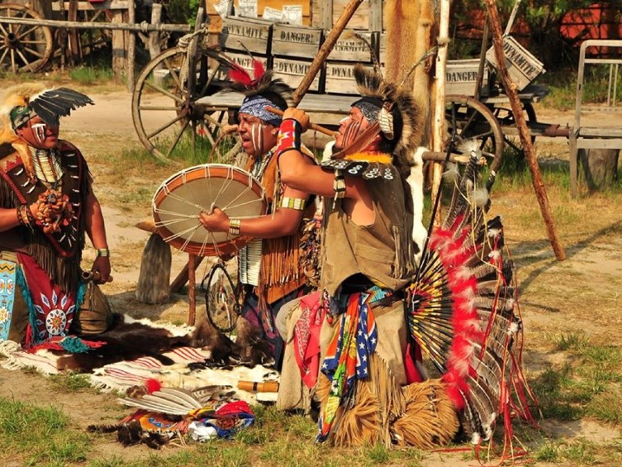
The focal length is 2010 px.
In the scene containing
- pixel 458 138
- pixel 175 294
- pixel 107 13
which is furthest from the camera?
pixel 107 13

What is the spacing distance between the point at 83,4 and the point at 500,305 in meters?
25.2

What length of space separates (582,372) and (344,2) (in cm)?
1314

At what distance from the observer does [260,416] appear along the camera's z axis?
9.11 meters

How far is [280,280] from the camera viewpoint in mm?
10172

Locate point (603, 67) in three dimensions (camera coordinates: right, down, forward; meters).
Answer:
(4.67, -2.65, 32.10)

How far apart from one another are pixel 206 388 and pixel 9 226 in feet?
5.50

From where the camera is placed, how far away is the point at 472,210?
27.7 ft

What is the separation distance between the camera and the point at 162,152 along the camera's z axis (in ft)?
71.7

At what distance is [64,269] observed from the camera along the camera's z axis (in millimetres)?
11241

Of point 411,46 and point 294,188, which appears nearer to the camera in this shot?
point 294,188

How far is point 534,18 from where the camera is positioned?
100ft

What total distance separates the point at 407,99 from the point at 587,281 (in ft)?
20.9

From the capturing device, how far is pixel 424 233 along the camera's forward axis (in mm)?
12797

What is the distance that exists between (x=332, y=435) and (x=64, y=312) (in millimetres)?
3182

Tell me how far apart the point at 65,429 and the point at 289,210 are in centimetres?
146

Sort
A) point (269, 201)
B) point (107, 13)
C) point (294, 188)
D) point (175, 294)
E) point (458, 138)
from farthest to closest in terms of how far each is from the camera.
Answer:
point (107, 13) → point (458, 138) → point (175, 294) → point (269, 201) → point (294, 188)

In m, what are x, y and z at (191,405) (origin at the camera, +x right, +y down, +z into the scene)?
(-0.54, 0.77, 9.06)

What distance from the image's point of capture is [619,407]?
9563mm

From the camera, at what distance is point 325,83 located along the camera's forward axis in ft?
70.6

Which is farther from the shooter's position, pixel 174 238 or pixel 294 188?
pixel 174 238

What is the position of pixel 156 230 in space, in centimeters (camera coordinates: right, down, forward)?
(-82, -2, 1064)

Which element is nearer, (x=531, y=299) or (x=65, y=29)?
(x=531, y=299)
